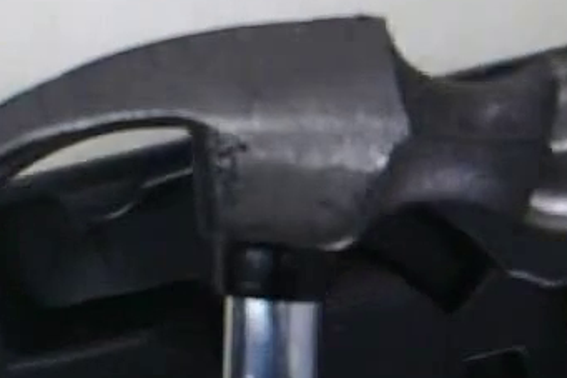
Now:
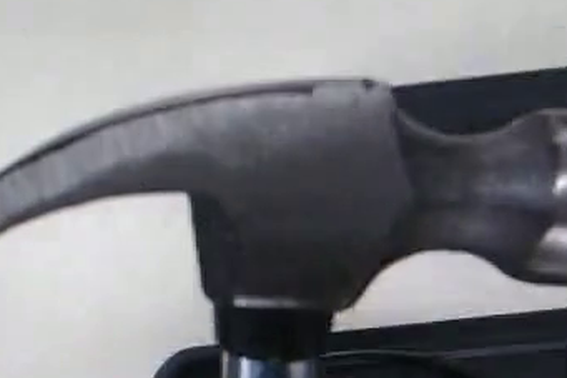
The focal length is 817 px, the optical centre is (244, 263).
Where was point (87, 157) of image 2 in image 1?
moved
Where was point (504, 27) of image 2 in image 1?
out of view
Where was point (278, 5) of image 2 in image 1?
out of view
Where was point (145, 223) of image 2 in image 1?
out of view
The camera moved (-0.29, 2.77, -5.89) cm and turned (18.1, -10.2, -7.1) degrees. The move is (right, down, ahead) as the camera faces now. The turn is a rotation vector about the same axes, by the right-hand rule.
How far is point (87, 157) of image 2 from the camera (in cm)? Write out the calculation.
Same point in image 1: it moved, so can't triangulate
Depth ≈ 10.1 cm
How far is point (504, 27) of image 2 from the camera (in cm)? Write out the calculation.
Same point in image 1: out of view, so can't triangulate
Depth ≈ 27.1 cm
